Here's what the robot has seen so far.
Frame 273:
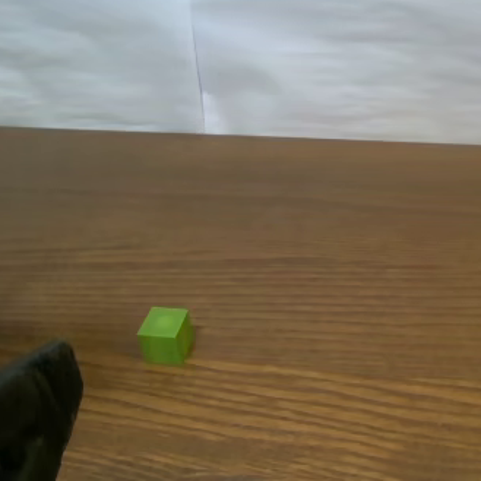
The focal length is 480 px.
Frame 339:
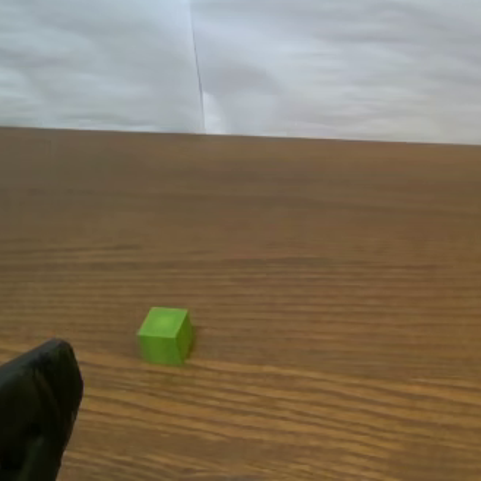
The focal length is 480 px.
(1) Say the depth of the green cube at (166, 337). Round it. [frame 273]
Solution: 0.30 metres
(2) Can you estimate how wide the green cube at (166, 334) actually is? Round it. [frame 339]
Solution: 0.04 metres
